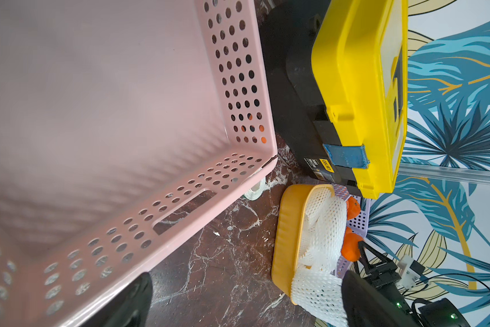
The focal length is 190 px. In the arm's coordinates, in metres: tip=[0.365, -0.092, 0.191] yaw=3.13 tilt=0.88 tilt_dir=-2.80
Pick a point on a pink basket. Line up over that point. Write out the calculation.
Pink basket: at (122, 102)
Spot straight below the gripper: (132, 202)
Error right in the image ≈ 0.005 m (as if seen from straight overhead; perspective puts the point's pixel left of the landing spot)
Error up in the image ≈ 0.093 m
Image right, in the arm's axes = (cos(yaw), sin(yaw)) = (cos(3.13), sin(3.13)) = (-1.000, 0.012)
Image up, in the arm's axes = (-sin(yaw), cos(yaw)) = (-0.012, -1.000)
Move = error right * image right + error up * image up = 0.005 * (-1.000, 0.012) + 0.093 * (-0.012, -1.000) = (-0.006, -0.093) m
Target = tip + move = (0.365, -0.092) + (-0.006, -0.093) = (0.359, -0.185) m
Length of the move = sqrt((-0.006)^2 + (-0.093)^2) = 0.093 m
Lined up already (within 0.02 m)? 0.093 >= 0.02, so no
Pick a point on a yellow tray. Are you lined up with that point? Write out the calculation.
Yellow tray: at (297, 194)
Spot straight below the gripper: (132, 202)
Error right in the image ≈ 0.288 m
Error up in the image ≈ -0.055 m (as if seen from straight overhead; perspective puts the point's pixel above the landing spot)
Image right, in the arm's axes = (cos(yaw), sin(yaw)) = (cos(3.13), sin(3.13)) = (-1.000, 0.012)
Image up, in the arm's axes = (-sin(yaw), cos(yaw)) = (-0.012, -1.000)
Move = error right * image right + error up * image up = 0.288 * (-1.000, 0.012) + (-0.055) * (-0.012, -1.000) = (-0.287, 0.058) m
Target = tip + move = (0.365, -0.092) + (-0.287, 0.058) = (0.078, -0.034) m
Length of the move = sqrt((-0.287)^2 + 0.058^2) = 0.293 m
Lined up (within 0.02 m)? 0.293 >= 0.02, so no
